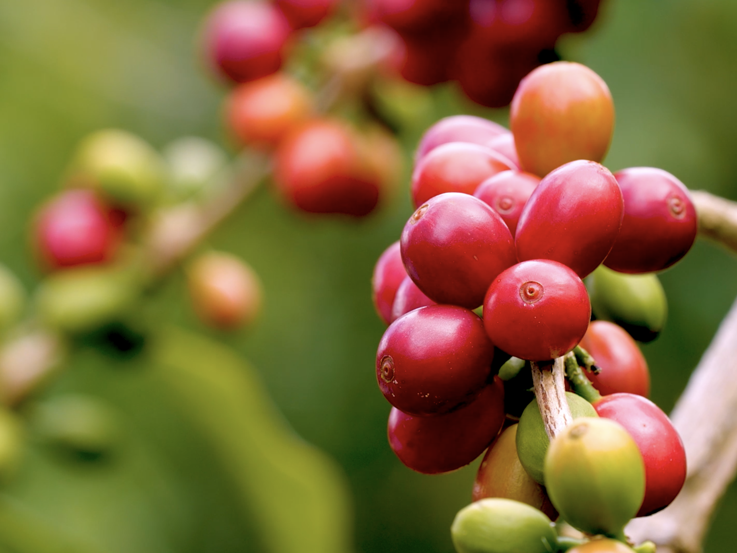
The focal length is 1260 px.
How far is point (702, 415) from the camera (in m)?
0.22
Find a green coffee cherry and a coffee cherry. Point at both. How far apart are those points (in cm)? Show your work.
Green coffee cherry: pixel (595, 476), depth ~ 14.9 cm
Coffee cherry: pixel (650, 446), depth ~ 16.5 cm
Difference in the image plane ~ 1.0 cm
Depth difference = 16.5 - 14.9 = 1.6 cm
Straight-line distance = sqrt(difference in the image plane**2 + depth difference**2) = sqrt(1.0**2 + 1.6**2) = 1.9 cm
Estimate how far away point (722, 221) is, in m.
0.23
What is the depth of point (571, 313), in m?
0.17
